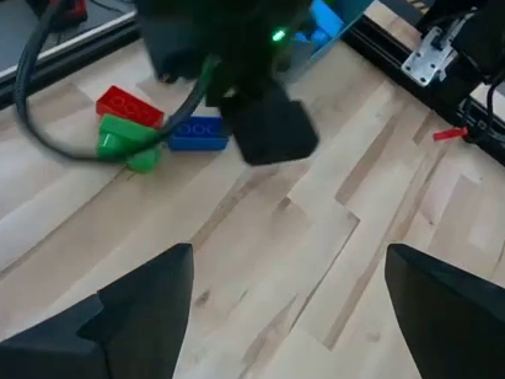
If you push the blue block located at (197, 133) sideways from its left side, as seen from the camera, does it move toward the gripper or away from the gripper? toward the gripper
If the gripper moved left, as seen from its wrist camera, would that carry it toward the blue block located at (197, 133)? yes
